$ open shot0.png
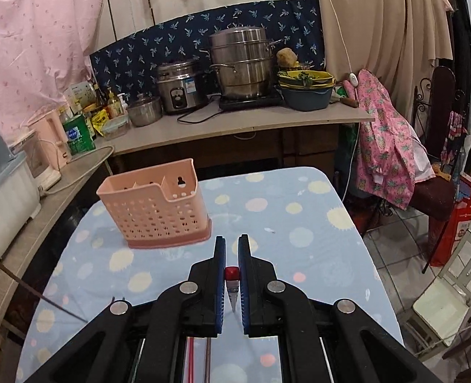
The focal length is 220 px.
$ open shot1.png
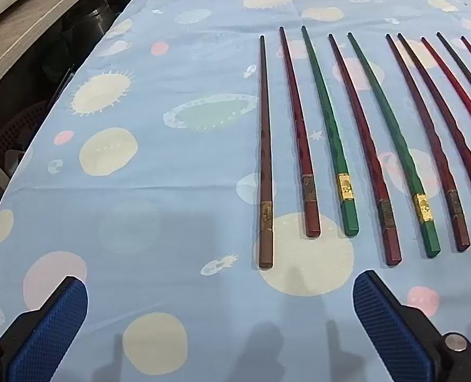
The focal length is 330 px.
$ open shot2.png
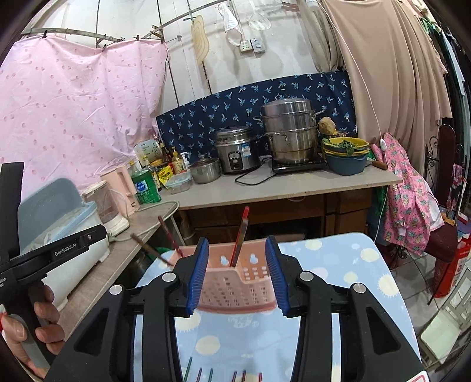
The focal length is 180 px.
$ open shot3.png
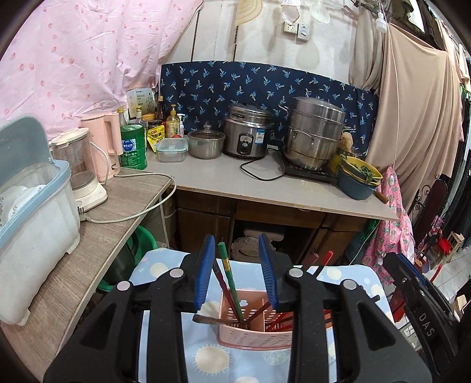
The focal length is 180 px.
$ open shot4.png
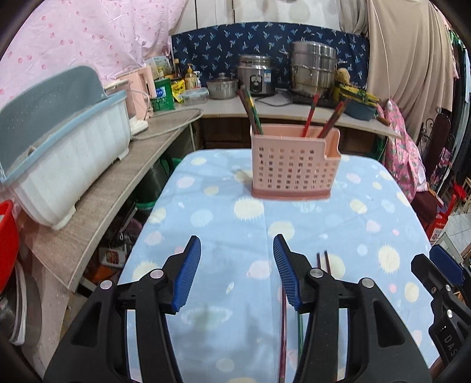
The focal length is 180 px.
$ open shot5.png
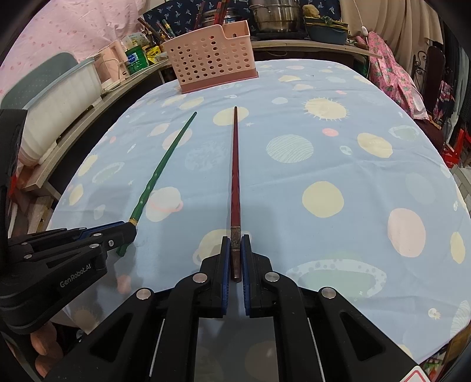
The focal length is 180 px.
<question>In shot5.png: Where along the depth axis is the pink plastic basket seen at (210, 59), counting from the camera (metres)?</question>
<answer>0.301 m</answer>
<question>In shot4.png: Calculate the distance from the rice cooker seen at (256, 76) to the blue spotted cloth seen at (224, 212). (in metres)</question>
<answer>0.855 m</answer>
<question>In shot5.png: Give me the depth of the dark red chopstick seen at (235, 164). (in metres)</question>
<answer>0.176 m</answer>
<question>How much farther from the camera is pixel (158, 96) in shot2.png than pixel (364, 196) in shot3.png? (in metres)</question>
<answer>0.479 m</answer>
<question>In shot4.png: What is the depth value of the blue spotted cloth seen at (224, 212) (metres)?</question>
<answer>0.368 m</answer>
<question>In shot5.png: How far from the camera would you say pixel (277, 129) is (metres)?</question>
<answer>0.202 m</answer>
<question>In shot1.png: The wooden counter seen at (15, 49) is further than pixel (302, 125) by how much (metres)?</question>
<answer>0.045 m</answer>
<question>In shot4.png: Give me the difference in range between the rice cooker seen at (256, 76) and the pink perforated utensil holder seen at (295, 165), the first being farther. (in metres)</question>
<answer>0.537 m</answer>
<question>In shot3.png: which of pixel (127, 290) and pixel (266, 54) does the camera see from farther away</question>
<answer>pixel (266, 54)</answer>
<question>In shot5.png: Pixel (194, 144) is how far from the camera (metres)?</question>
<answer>0.219 m</answer>
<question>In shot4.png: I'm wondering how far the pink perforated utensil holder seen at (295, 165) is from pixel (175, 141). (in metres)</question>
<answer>0.651 m</answer>
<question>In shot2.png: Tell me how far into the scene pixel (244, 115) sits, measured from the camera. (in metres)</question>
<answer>1.135 m</answer>
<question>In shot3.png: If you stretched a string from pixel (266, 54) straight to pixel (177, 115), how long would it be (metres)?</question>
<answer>0.697 m</answer>
